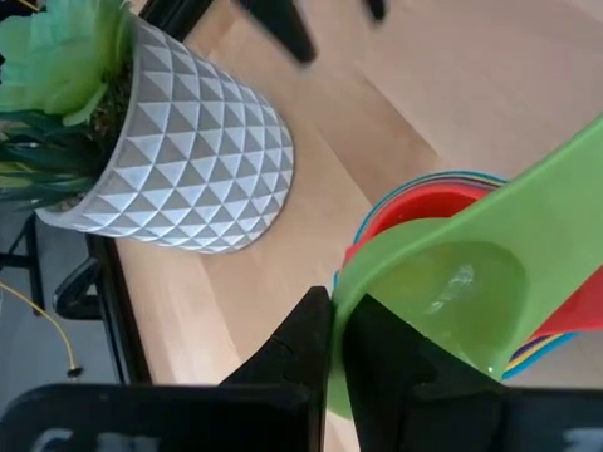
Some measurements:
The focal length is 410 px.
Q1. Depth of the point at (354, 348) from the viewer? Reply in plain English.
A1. Depth: 85 mm.

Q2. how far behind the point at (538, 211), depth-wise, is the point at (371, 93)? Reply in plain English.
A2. Around 164 mm, I think.

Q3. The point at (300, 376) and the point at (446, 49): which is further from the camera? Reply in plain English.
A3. the point at (446, 49)

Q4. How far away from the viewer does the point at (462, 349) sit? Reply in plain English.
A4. The camera is 126 mm from the point at (462, 349).

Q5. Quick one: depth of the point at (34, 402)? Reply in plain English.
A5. The camera is 35 mm from the point at (34, 402).

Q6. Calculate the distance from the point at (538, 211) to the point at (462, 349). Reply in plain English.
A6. It's about 48 mm.

